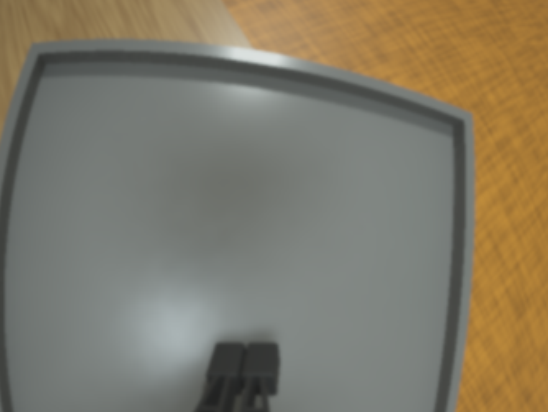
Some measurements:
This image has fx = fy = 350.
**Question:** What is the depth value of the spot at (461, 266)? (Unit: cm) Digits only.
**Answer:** 13.1

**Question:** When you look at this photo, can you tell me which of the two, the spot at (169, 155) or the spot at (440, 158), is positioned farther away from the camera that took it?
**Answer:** spot at (440, 158)

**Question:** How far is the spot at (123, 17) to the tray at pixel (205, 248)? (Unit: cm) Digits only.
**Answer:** 10.8

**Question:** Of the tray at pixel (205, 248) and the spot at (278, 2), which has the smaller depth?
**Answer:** tray at pixel (205, 248)

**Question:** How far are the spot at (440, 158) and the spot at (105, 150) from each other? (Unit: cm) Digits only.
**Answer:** 13.8

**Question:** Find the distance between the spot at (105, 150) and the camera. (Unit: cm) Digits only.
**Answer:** 11.9

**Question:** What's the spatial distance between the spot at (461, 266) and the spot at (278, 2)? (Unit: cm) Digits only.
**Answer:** 14.4

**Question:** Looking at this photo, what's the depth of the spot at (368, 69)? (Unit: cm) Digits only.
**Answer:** 15.1

